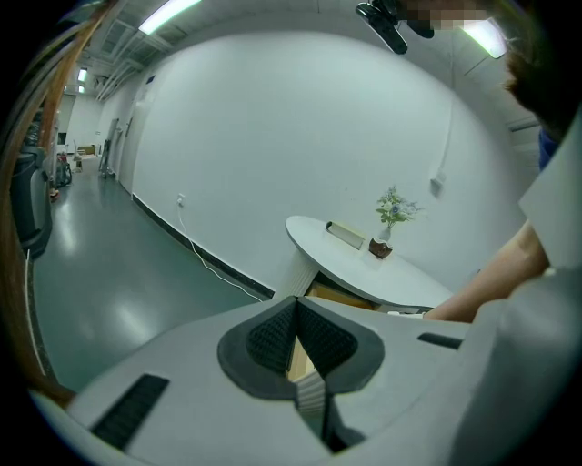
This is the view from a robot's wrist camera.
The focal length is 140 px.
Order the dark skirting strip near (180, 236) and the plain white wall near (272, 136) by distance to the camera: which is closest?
plain white wall

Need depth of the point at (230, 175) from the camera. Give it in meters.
0.861

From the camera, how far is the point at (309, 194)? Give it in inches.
31.2

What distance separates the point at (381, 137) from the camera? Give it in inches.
24.7

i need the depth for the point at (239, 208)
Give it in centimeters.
90.5

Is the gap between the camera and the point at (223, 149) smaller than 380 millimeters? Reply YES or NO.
NO

